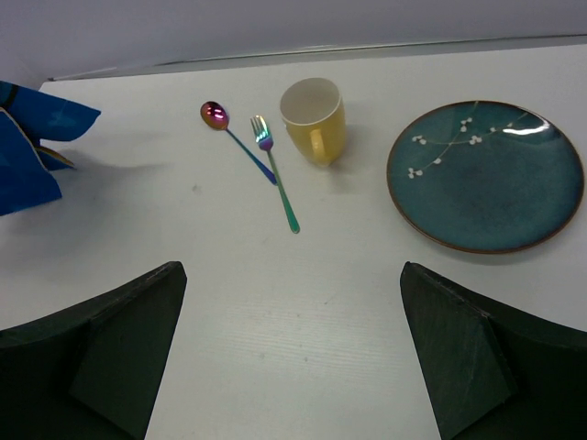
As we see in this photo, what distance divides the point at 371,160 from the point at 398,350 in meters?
0.25

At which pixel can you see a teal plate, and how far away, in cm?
(487, 174), 44.2 cm

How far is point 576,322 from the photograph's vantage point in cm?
36.0

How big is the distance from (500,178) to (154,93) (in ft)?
2.00

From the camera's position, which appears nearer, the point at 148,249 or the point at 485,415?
the point at 485,415

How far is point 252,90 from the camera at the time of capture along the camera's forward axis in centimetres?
62.8

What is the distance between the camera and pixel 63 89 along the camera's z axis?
78.4 cm

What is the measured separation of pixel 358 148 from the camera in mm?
518

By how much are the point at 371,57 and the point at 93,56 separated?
584 mm

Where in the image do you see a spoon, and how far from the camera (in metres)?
(215, 115), 0.593 metres

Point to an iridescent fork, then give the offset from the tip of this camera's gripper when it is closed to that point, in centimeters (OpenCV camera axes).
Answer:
[275,174], offset (-2.2, -8.5, 38.2)

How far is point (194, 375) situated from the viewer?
43.2 cm

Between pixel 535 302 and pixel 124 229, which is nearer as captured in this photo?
pixel 535 302

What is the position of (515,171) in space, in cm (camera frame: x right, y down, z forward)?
(27.2, -5.7, 43.4)

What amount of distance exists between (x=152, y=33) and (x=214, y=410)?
0.66 meters

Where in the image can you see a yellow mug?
(315,117)

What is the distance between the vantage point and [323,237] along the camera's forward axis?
0.47 meters

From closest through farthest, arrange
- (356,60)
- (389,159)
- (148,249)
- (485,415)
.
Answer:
(485,415), (389,159), (148,249), (356,60)

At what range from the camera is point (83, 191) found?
0.62 metres

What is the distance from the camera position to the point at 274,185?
1.725 ft

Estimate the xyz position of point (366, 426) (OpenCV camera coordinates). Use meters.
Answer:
(0.078, 0.213, 0.366)
